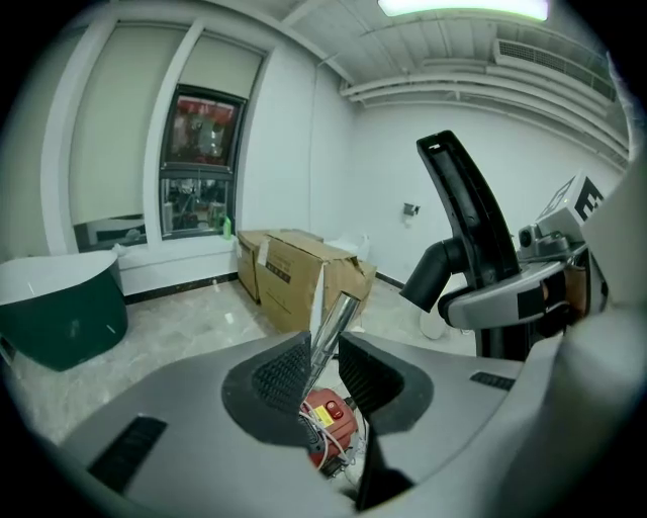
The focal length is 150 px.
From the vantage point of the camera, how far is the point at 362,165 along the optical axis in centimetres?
196.1

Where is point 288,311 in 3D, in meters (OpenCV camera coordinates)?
(-0.211, 0.311, 0.818)

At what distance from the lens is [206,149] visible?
1043 mm

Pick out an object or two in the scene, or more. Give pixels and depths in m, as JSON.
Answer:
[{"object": "silver vacuum wand", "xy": [337, 319], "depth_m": 0.174}]

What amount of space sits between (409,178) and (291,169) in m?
1.407

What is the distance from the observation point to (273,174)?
1.378m

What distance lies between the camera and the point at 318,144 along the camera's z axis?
1612mm

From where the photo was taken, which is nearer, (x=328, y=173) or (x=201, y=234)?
(x=201, y=234)

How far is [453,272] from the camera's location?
0.128 m

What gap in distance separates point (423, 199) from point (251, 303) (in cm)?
213.4

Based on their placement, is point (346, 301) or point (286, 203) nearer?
point (346, 301)

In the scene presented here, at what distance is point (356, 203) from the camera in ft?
6.975

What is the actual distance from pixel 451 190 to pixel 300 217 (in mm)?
1791

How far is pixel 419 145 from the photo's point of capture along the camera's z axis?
13.5 cm

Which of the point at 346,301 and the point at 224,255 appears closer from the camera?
the point at 346,301

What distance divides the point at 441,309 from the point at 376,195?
208.6 centimetres

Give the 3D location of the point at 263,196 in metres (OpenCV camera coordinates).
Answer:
(-0.619, -0.583, 1.389)

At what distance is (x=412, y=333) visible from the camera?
117.4 cm
